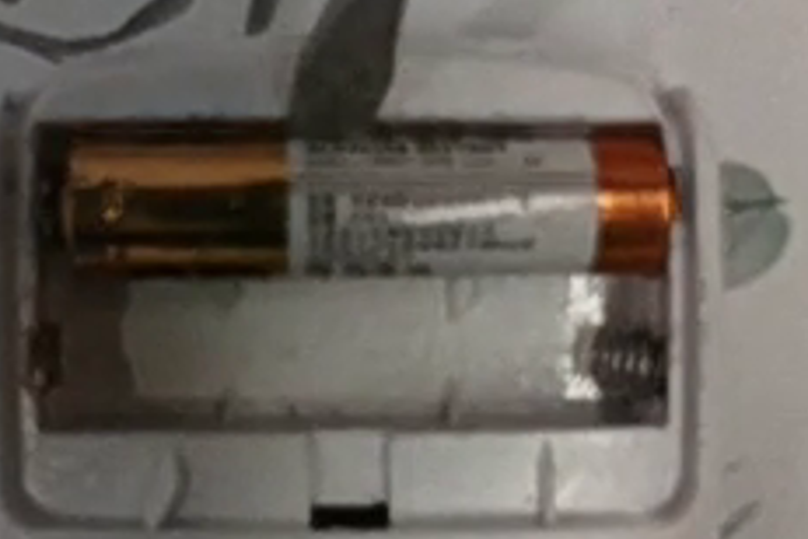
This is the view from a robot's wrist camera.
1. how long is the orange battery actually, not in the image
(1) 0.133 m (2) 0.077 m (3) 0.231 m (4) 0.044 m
4
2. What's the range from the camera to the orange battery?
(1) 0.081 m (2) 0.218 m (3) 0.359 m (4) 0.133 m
1
